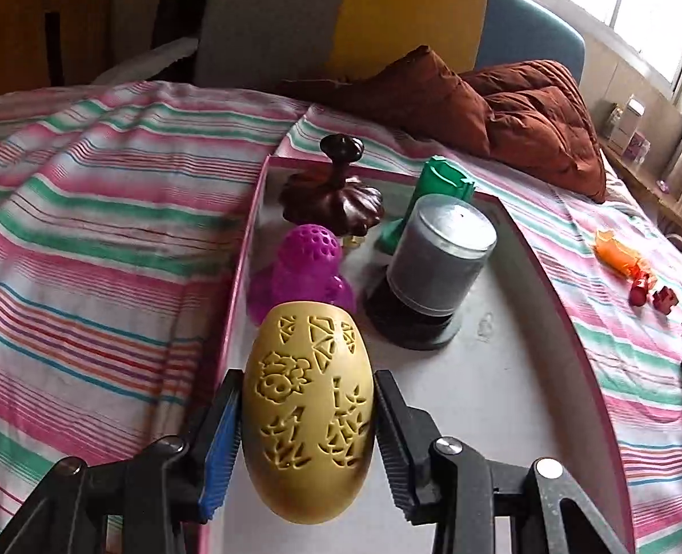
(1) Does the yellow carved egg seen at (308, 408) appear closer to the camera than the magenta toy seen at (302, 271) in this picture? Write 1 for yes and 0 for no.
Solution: 1
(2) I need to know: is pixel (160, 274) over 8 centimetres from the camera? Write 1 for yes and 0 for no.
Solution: 1
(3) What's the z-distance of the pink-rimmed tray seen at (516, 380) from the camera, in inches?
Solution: ~6.9 inches
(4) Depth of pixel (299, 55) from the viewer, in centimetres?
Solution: ~79.5 centimetres
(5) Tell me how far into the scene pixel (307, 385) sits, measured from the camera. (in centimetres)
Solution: ~9.3 centimetres
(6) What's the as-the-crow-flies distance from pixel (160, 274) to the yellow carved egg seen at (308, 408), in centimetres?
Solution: ~13.7 centimetres
